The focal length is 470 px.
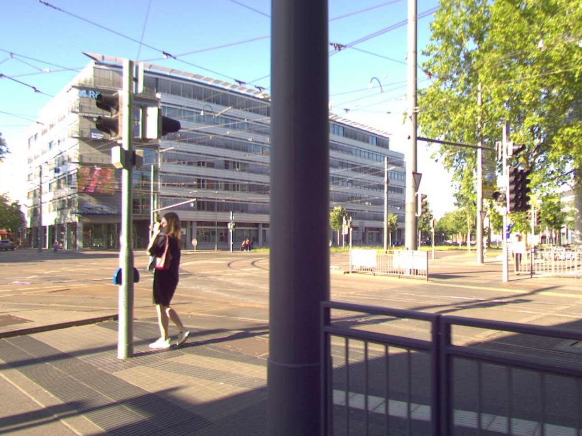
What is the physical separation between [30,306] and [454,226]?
195 feet

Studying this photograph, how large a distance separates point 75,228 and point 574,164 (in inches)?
2824

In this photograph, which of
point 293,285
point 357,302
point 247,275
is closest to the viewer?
point 357,302

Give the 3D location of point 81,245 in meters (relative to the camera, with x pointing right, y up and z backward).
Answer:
(-27.64, -3.68, -65.88)

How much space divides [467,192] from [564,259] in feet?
76.3

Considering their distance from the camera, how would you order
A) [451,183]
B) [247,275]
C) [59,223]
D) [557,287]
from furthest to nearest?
[59,223] > [451,183] > [247,275] > [557,287]

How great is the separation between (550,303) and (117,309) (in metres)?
9.42

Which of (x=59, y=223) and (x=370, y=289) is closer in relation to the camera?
(x=370, y=289)

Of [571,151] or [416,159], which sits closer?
[416,159]

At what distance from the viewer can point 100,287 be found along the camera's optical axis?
1550 centimetres

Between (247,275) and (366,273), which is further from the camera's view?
(247,275)

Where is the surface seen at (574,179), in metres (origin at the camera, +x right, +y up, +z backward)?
(18.89, 2.52, -29.30)

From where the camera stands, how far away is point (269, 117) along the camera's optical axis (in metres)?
2.78

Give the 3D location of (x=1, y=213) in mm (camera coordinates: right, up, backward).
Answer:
(-48923, 724, -85956)

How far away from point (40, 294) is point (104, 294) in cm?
177

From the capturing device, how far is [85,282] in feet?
57.5

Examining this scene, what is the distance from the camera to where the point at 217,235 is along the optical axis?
75.6 meters

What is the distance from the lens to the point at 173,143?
70563mm

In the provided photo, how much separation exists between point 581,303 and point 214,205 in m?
66.5

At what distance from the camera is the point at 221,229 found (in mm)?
75827

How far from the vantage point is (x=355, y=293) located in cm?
1262

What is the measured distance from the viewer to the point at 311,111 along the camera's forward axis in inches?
106

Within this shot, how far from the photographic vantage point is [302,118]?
2.70 meters
